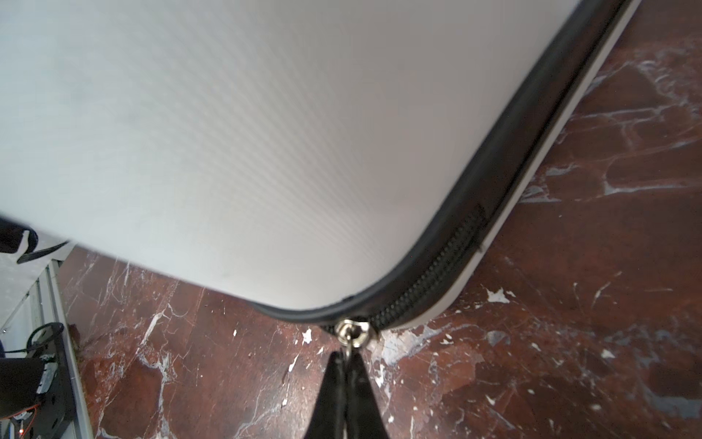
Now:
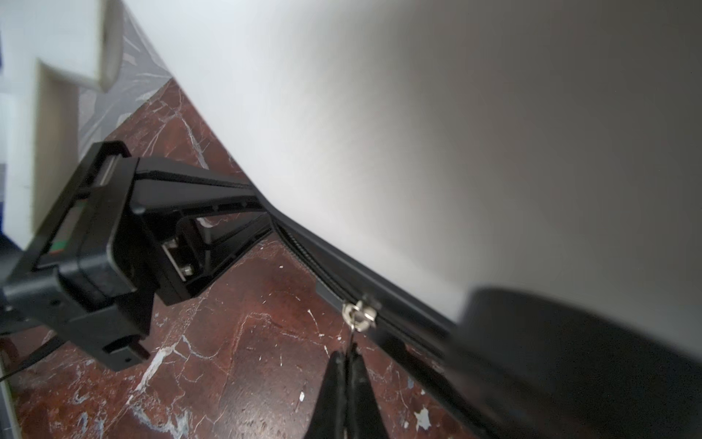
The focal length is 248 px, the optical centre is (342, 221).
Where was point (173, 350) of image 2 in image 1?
[162, 314]
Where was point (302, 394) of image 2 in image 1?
[234, 331]
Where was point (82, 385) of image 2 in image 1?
[112, 345]
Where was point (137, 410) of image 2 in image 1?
[141, 357]
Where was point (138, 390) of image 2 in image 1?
[142, 343]
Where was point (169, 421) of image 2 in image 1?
[158, 361]
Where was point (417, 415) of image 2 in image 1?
[303, 334]
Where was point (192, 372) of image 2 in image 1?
[172, 327]
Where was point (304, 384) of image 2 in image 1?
[236, 324]
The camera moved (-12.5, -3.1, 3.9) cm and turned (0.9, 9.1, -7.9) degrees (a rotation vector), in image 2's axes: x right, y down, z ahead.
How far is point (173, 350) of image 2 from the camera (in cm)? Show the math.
Same point in image 1: (162, 314)
Lens distortion: small, but non-square pixels can throw off triangulation
Depth by eye ≈ 22.1 cm
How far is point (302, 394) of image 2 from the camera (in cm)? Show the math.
Same point in image 1: (234, 331)
Lens distortion: small, but non-square pixels can throw off triangulation
Depth by eye ≈ 18.0 cm
